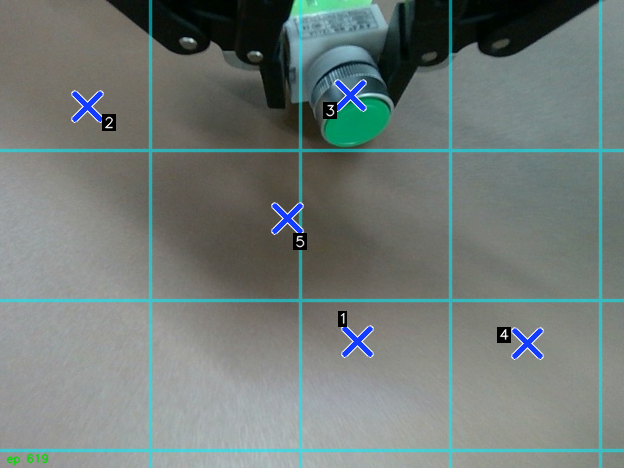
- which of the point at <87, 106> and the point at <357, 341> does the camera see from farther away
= point at <87, 106>
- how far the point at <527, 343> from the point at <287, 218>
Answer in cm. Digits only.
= 9.9
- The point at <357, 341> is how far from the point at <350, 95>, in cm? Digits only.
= 8.6
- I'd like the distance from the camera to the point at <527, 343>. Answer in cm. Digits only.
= 13.4
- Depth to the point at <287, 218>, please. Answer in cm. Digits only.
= 15.0
